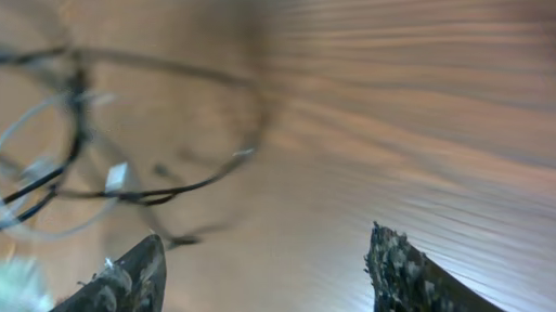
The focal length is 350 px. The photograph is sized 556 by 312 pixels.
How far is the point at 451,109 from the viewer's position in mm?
196

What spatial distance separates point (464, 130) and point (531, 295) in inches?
3.23

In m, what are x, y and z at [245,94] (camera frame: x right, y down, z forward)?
(-0.030, -0.056, 0.320)

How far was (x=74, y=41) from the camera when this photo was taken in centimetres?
75.6

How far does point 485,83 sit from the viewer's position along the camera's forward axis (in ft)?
0.610

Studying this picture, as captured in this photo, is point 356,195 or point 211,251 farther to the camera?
point 211,251

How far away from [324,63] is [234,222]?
0.523ft

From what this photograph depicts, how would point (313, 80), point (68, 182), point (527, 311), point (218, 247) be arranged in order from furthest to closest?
point (68, 182)
point (218, 247)
point (313, 80)
point (527, 311)

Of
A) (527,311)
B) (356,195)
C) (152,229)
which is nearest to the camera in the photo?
(527,311)

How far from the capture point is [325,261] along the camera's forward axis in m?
0.248

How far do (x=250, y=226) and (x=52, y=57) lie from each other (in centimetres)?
83.3

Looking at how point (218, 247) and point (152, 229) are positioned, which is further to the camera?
point (152, 229)

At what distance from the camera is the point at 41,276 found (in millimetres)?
798

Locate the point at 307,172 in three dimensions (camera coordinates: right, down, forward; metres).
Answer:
(0.021, 0.012, 0.264)

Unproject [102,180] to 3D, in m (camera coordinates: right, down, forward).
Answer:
(-0.287, 0.040, 0.560)

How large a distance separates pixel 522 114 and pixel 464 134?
0.089ft

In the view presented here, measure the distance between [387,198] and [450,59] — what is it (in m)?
0.088

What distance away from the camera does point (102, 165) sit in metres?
0.565

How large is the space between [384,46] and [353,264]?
0.466 ft

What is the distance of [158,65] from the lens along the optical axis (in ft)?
1.472

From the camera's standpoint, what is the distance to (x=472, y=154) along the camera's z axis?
188 millimetres

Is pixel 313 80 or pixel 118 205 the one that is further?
pixel 118 205

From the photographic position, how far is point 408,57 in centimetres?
21.5
